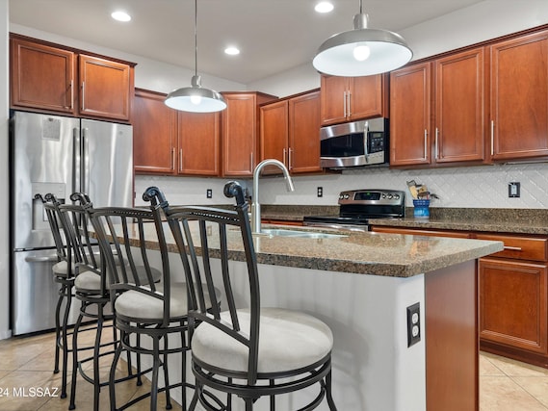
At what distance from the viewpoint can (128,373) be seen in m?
2.38

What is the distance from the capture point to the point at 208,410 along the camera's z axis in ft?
3.62

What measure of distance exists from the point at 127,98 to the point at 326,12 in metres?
2.00

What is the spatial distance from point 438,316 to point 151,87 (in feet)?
13.9

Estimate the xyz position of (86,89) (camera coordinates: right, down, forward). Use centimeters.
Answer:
(-166, -103, 351)

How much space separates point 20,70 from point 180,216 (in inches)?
117

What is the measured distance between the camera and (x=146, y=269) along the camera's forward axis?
146 cm

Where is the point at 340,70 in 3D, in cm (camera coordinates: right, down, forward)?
(34, -70, 203)

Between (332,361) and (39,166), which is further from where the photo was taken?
(39,166)

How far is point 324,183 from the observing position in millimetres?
4649

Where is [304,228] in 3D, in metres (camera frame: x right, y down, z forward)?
(0.20, 0.15, 2.49)

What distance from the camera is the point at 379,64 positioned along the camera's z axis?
196 cm

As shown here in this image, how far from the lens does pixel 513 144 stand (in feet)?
9.20

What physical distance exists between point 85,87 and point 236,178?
2310 millimetres

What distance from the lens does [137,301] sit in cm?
150

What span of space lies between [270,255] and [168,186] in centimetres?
376

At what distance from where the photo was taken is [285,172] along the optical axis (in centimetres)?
200

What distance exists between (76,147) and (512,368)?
3.65 meters

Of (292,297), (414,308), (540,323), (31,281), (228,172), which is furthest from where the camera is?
(228,172)

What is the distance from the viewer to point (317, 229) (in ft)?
7.83

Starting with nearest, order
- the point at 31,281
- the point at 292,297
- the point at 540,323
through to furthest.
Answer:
the point at 292,297
the point at 540,323
the point at 31,281

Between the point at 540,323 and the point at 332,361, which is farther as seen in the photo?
the point at 540,323

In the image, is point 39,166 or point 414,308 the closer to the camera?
point 414,308
